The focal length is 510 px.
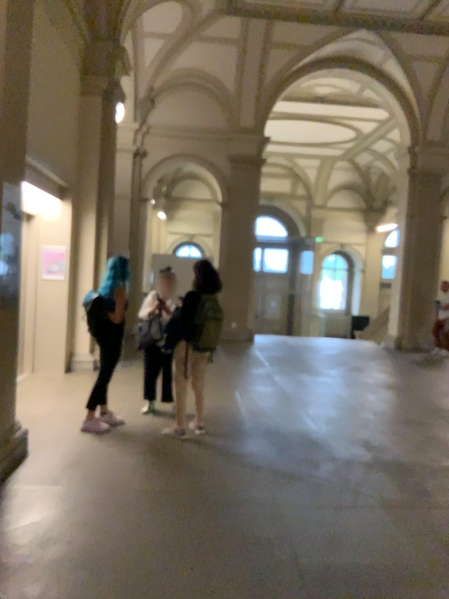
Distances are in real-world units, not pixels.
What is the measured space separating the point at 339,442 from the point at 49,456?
256 centimetres

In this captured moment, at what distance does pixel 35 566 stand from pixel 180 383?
2400 mm

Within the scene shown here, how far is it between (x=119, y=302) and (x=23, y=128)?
5.61 ft

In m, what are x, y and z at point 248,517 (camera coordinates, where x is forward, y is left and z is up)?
(3.23, -0.14, -1.40)

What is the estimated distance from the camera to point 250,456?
14.1ft

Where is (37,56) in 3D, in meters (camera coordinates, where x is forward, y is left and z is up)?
(4.87, 1.81, 2.32)

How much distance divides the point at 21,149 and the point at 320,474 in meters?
3.32

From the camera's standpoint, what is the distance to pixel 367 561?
2.79 m

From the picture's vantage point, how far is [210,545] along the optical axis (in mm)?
2867

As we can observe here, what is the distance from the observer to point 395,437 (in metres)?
4.93

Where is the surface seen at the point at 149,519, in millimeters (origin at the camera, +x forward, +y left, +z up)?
(3115, 466, -1361)

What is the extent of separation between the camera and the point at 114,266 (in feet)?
15.8

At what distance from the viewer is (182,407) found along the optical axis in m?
4.85

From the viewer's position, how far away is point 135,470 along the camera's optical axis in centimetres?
386

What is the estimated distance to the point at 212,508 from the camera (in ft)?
10.9

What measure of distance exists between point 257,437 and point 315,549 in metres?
1.90

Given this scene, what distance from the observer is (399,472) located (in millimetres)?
4086
